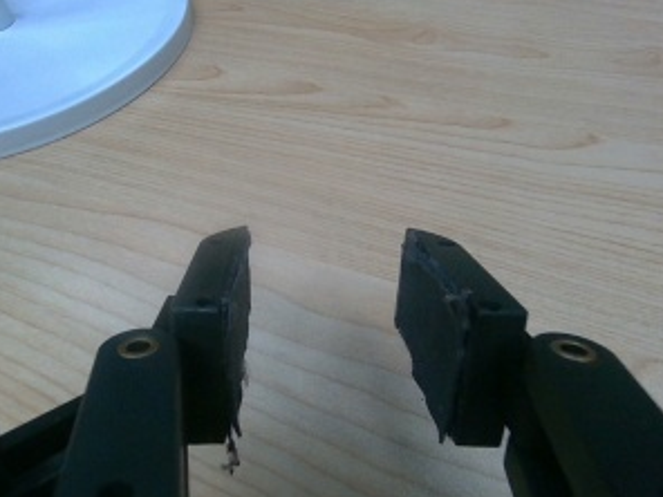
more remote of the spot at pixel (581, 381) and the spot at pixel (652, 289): the spot at pixel (652, 289)
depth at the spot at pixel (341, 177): 190 mm
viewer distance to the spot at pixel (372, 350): 146 mm
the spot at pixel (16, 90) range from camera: 207 mm
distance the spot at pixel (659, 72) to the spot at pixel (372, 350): 194 mm
